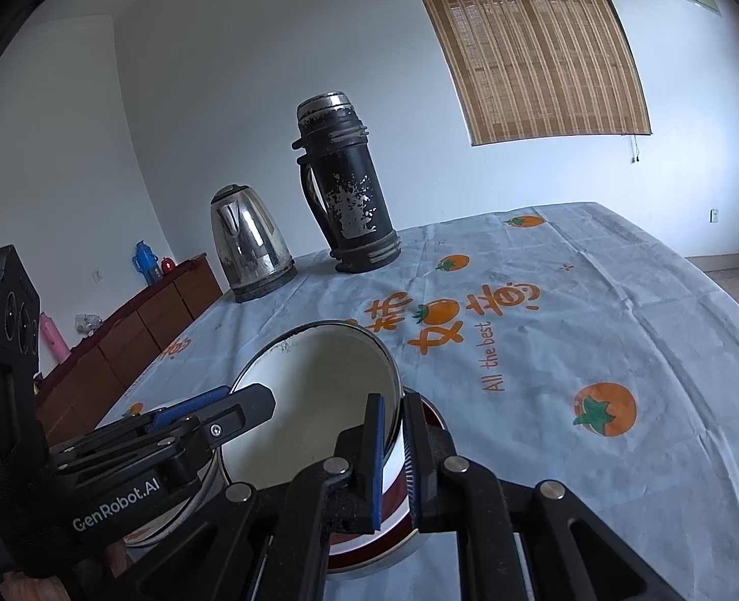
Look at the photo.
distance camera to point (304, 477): 2.8 in.
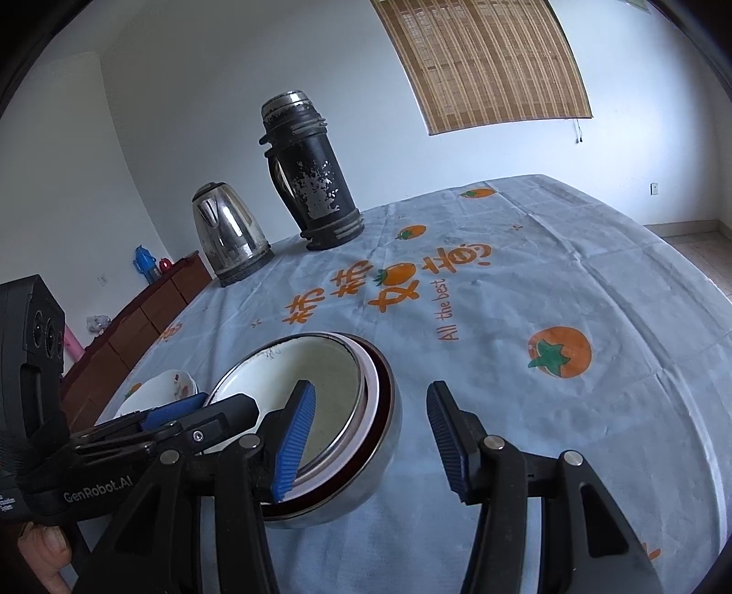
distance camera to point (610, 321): 6.7 in.
